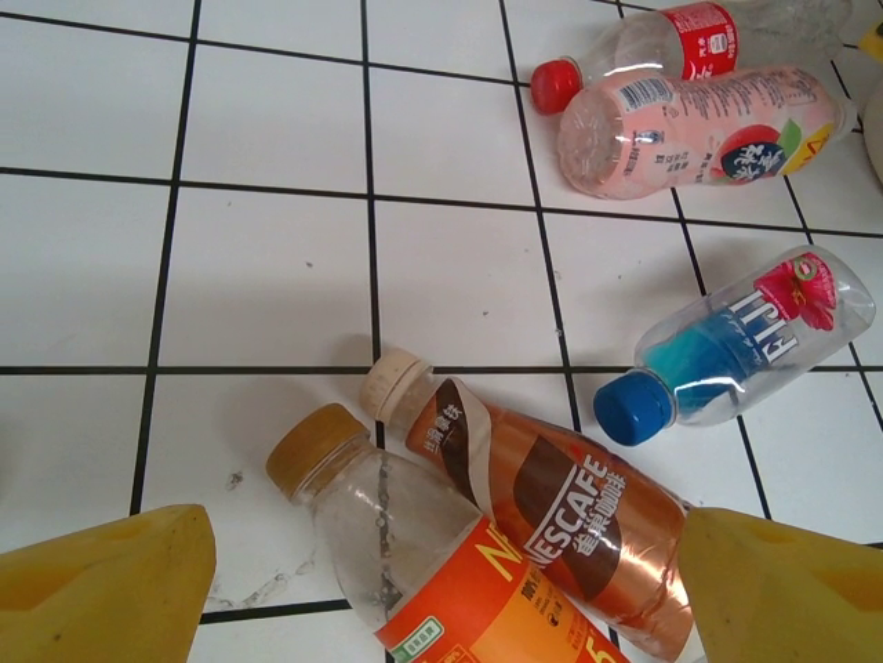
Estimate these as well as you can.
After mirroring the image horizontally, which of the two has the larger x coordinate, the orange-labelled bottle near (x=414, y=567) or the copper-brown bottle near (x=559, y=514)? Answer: the orange-labelled bottle
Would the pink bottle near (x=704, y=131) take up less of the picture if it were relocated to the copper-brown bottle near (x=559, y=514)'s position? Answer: no
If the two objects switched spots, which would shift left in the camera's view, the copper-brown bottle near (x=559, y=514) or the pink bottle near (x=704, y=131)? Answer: the pink bottle
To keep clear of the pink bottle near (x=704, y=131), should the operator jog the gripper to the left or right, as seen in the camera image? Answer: left
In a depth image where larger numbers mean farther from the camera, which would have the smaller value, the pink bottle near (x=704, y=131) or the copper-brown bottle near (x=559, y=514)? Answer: the copper-brown bottle
